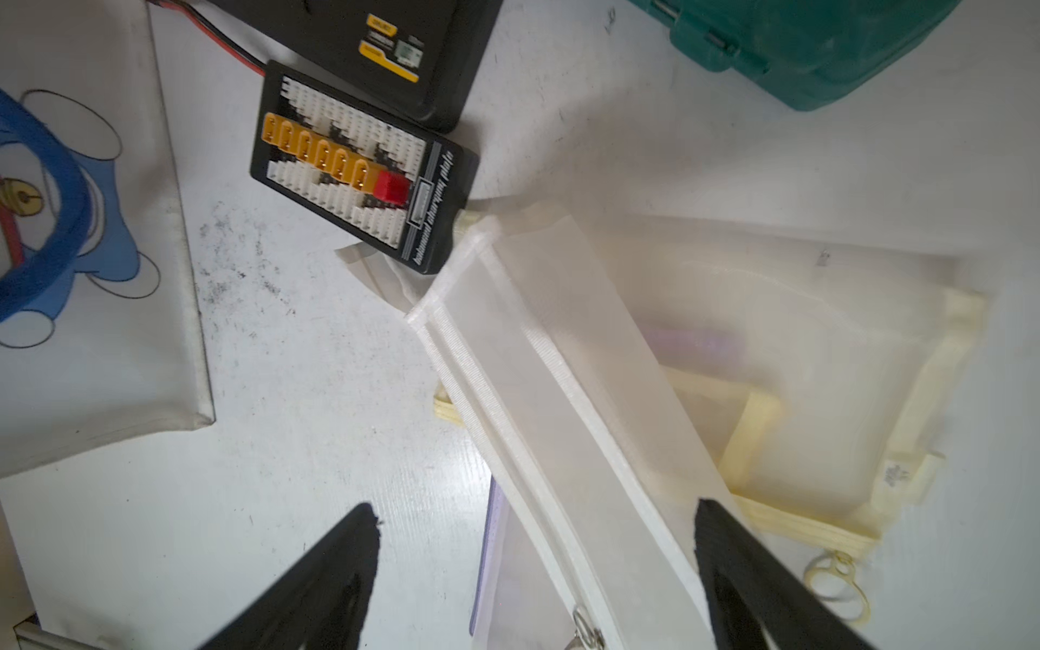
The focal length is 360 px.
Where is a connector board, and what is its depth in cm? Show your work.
Pixel: (355, 163)
Edge pixels: (330, 221), (380, 110)
Apparent size = sqrt((380 - 330)^2 + (221 - 110)^2) = 122 px
True size: about 6.8 cm
Depth = focal length * true size / apparent size = 360 * 6.8 / 122 = 20.1 cm
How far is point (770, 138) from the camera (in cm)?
15.9
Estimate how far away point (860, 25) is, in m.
0.10
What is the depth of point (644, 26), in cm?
16.6
